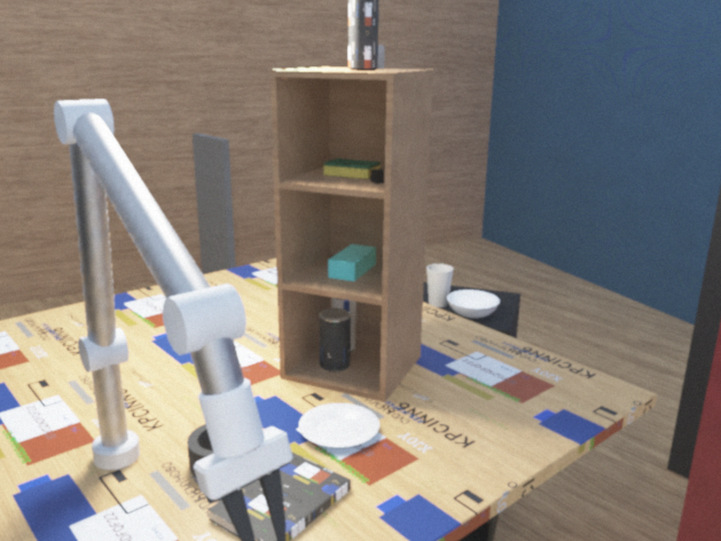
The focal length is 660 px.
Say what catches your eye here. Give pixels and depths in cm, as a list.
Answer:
- book (300, 499): 97.7 cm
- block (352, 263): 130.0 cm
- sponge (350, 167): 127.8 cm
- can (335, 339): 134.7 cm

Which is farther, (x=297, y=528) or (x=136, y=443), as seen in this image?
(x=136, y=443)

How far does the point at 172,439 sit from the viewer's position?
115.3cm

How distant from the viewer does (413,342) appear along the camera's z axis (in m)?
1.41

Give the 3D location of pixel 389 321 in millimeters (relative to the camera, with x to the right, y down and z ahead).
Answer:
(54, 96, 1238)

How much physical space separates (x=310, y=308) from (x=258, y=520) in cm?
56.9

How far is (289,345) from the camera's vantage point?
136.2 cm

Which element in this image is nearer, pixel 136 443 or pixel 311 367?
pixel 136 443

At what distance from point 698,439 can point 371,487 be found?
3.641ft

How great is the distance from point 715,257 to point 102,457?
6.669 ft

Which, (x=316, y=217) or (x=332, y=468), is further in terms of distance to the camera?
(x=316, y=217)

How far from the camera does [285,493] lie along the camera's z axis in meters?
0.99

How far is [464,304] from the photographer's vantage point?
6.395ft

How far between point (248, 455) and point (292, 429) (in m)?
0.56

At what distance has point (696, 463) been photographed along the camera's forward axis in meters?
1.74

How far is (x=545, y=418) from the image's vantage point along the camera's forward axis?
1231 mm

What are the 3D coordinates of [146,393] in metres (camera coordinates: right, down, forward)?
(-0.427, 0.245, 1.304)

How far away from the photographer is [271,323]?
1642 mm
